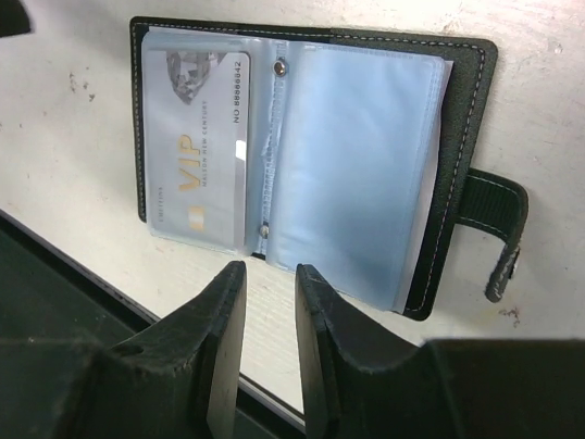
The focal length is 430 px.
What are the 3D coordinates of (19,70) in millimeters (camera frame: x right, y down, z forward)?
(-169, -92, 256)

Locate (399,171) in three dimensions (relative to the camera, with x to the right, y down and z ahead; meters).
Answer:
(0.038, -0.017, 0.153)

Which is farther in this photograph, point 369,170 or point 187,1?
point 187,1

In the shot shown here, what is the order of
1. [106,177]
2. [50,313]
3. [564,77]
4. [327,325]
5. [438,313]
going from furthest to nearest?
1. [50,313]
2. [106,177]
3. [438,313]
4. [564,77]
5. [327,325]

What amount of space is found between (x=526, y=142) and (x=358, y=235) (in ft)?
0.218

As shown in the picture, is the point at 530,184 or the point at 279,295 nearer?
the point at 530,184

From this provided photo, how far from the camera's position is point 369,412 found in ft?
0.168

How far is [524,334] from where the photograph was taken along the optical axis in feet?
0.532

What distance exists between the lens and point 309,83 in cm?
16.5

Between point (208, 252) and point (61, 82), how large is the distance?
0.133 m

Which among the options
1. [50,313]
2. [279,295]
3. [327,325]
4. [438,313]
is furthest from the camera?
[50,313]

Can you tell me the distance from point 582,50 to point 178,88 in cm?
15.1

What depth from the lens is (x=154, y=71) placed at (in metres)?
0.194

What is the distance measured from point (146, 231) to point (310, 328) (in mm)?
176

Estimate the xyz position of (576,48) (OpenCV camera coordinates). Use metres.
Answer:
(0.086, -0.052, 0.131)

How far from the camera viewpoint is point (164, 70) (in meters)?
0.192

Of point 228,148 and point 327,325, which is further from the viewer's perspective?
point 228,148

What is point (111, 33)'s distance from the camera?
0.214 m

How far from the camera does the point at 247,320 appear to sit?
22.6 centimetres

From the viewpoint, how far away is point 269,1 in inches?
6.74

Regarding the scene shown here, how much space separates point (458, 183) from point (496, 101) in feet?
0.097

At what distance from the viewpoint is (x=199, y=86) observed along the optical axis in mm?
186

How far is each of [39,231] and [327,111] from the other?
240 mm
